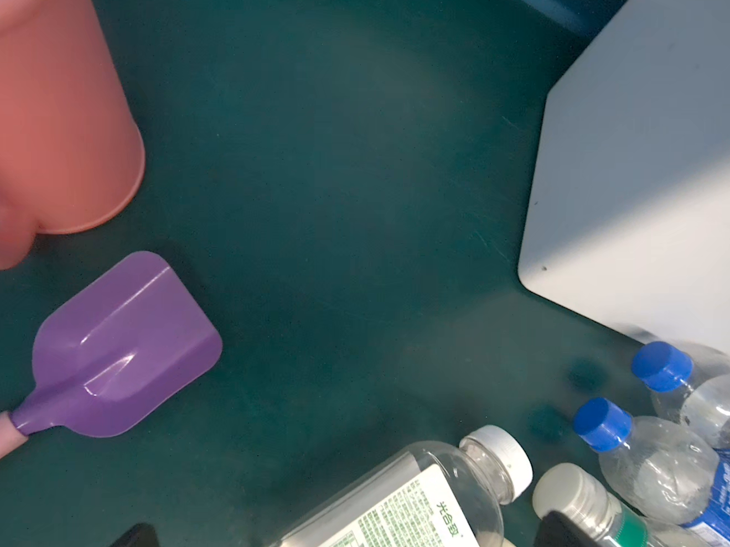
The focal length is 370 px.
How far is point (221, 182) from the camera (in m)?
0.241
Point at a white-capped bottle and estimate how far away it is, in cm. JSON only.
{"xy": [392, 530], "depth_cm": 18.5}
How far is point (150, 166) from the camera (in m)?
0.231
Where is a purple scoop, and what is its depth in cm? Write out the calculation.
Pixel: (124, 348)
Edge pixels: (61, 305), (145, 417)
Apparent span = √((145 - 61)² + (417 - 305)²) = 140 px
Real span ≈ 6.8 cm
Distance from the camera = focal length · real span / apparent span = 370 · 6.8 / 140 = 18.0 cm
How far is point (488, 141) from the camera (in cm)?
30.7
